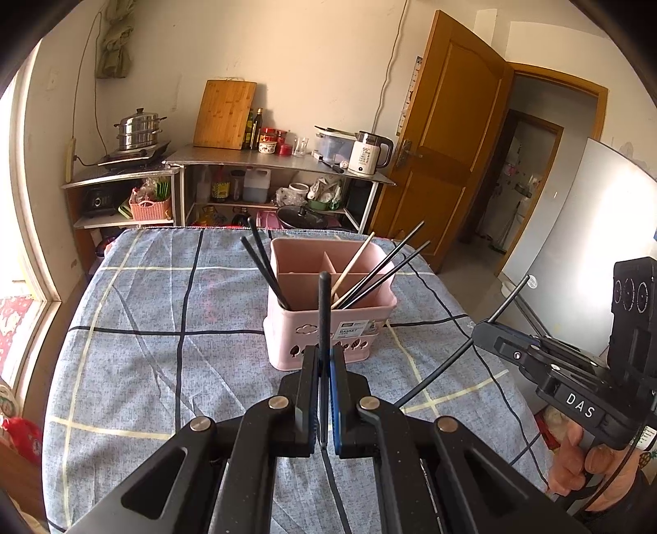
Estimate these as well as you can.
range to pixel (213, 150): 114.9 centimetres.
camera range to pixel (264, 295): 40.9 centimetres.
pixel (284, 233) distance to camera: 58.8 centimetres.
pixel (343, 253) depth (from camera): 33.7 centimetres.
depth at pixel (490, 338): 14.7 centimetres.
